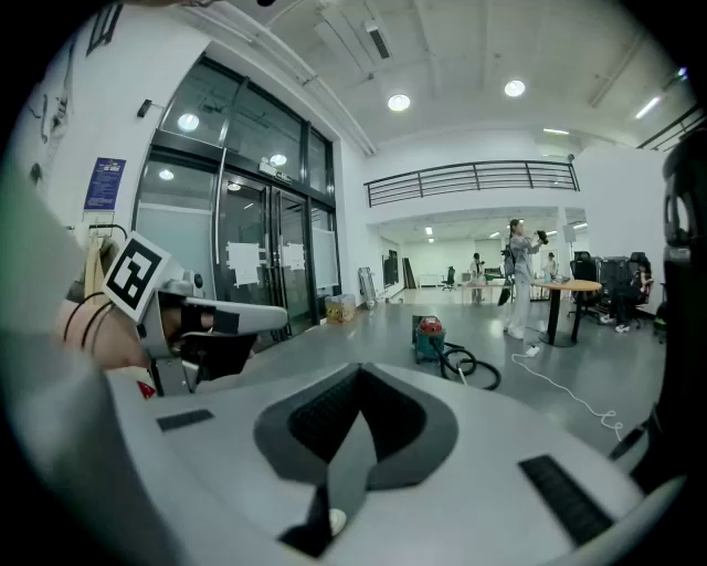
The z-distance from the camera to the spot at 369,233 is 4.94 m.
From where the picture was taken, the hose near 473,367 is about 1.33 m away.
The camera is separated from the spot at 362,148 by 4.40 m.
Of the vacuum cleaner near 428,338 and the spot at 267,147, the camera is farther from the spot at 267,147.
